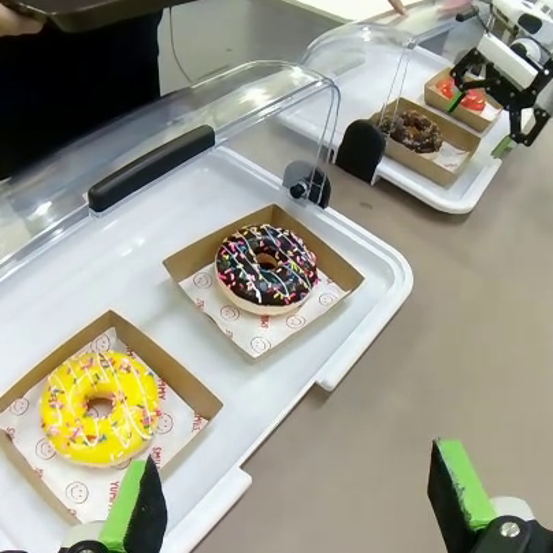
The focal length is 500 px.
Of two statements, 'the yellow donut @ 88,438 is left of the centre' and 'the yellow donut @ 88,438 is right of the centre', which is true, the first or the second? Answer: The first
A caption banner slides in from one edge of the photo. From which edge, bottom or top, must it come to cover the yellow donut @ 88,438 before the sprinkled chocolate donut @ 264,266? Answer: Bottom
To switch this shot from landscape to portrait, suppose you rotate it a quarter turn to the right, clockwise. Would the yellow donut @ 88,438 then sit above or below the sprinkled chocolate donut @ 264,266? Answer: Above
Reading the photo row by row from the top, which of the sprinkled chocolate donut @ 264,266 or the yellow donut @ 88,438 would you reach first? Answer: The sprinkled chocolate donut
